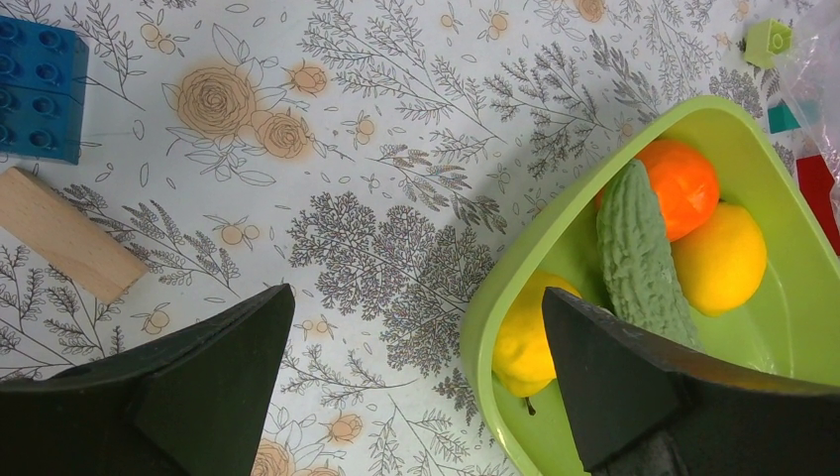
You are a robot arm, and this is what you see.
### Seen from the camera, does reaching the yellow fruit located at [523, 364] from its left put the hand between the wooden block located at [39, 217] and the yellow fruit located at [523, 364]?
Yes.

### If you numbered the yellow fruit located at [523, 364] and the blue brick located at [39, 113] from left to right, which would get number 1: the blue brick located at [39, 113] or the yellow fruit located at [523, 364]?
The blue brick.

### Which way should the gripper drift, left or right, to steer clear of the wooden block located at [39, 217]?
Right.

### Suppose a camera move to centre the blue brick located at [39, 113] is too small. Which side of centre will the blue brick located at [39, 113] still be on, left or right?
Left.

